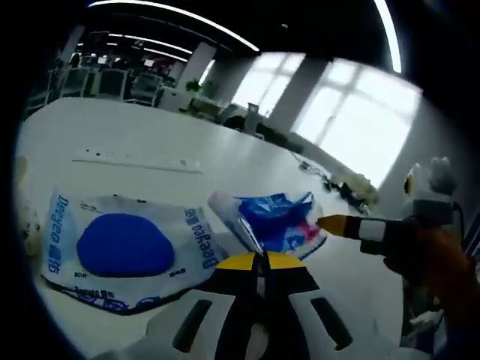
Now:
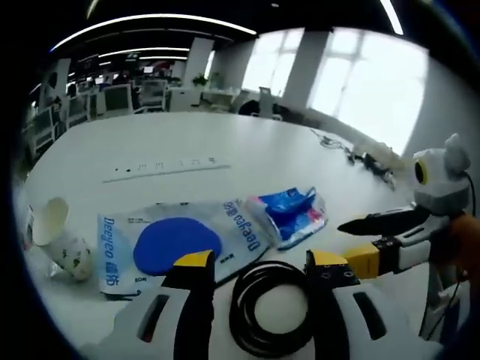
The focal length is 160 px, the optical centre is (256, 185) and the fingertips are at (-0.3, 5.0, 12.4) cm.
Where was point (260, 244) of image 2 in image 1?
[217, 261]
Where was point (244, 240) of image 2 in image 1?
[200, 254]
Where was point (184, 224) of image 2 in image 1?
[138, 224]
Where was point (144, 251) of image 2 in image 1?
[89, 244]
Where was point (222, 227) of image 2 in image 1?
[177, 236]
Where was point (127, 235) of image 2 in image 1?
[77, 221]
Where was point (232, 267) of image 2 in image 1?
[181, 283]
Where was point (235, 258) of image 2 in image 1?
[186, 273]
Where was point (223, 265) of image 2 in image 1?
[171, 279]
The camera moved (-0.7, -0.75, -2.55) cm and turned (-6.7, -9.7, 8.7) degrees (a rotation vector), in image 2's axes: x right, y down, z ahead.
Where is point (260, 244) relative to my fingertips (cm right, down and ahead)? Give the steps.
Match in image 1: (217, 261)
Lens distortion: small
Corrected for the turn = (217, 261) rotated by (6.7, 9.7, -8.7) degrees = (256, 241)
Parallax in x = 256 - 260 = -4 px, too small to triangulate
Estimated depth: about 18.4 cm
Right of the camera: about 0.5 cm
Down from the camera: about 7.1 cm
From the fingertips = (right, down, depth) - fingertips = (0.5, 7.1, 18.4) - (-0.3, 5.0, 12.4) = (0.8, 2.1, 6.0) cm
Between the fingers? no
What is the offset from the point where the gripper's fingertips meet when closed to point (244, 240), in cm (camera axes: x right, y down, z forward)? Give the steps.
Match in image 1: (200, 254)
Lens distortion: too large to triangulate
Estimated depth: about 19.0 cm
Right of the camera: about -1.5 cm
Down from the camera: about 6.9 cm
From the fingertips = (right, down, depth) - fingertips = (-1.5, 6.9, 19.0) - (-0.3, 5.0, 12.4) = (-1.2, 1.9, 6.6) cm
Between the fingers? no
